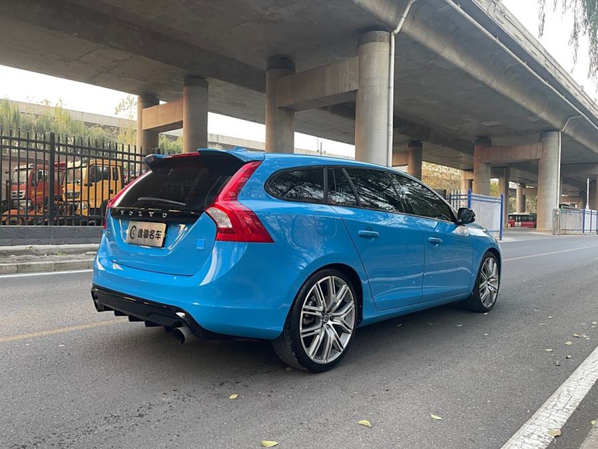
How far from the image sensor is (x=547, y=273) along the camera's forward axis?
9.45 m

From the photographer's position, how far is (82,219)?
12.2m

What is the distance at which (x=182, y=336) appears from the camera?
3051 mm

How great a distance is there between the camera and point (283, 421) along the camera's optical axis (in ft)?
8.84

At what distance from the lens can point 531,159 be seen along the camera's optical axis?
3378 cm

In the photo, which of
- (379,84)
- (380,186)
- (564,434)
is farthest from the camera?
(379,84)

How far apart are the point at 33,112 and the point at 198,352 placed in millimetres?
45429

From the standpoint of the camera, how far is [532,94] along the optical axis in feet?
84.1

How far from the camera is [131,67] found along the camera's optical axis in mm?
21500

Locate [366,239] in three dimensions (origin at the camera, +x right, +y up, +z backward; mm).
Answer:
(541, -118, -3717)

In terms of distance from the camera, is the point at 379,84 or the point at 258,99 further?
the point at 258,99

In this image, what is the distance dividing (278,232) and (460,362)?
1933mm

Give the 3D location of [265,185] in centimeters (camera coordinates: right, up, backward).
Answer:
(-24, 28, -331)

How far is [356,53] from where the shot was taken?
19.0m

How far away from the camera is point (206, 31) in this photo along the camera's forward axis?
17453 mm

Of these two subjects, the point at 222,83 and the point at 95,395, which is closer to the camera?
the point at 95,395

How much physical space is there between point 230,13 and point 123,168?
21.6 ft

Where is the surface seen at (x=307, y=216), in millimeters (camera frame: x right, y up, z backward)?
(59, 56, -3342)

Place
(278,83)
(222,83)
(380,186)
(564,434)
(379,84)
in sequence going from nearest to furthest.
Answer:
(564,434), (380,186), (379,84), (278,83), (222,83)

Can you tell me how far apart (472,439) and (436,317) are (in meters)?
2.85

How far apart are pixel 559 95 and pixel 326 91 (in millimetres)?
16347

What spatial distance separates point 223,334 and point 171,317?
0.35 meters

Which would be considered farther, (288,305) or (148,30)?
(148,30)
